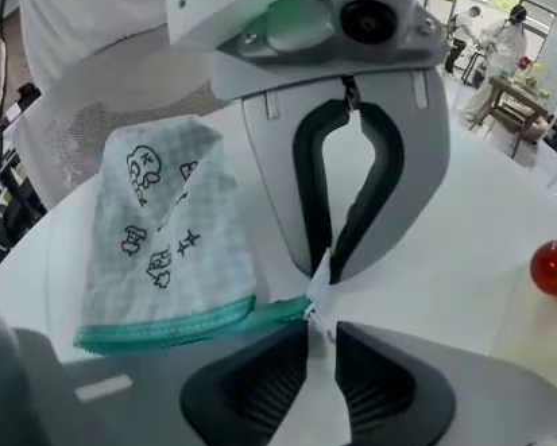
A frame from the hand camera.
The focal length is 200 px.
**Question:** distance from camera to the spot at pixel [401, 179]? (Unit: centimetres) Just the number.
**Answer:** 8.6

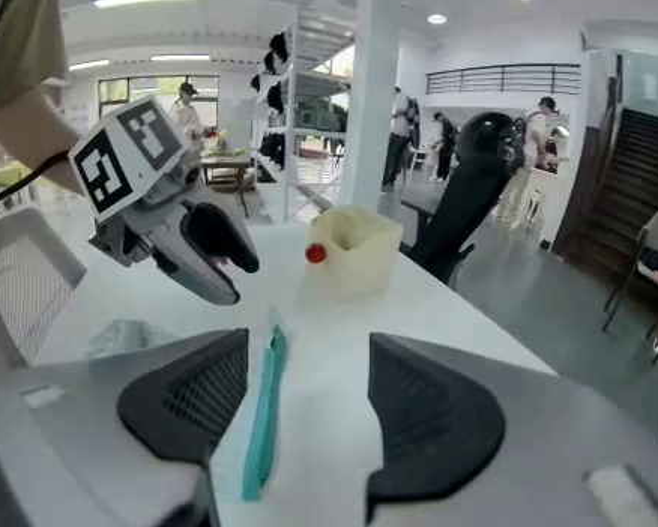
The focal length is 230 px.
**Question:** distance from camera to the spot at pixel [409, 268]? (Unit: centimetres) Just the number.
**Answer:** 43.8

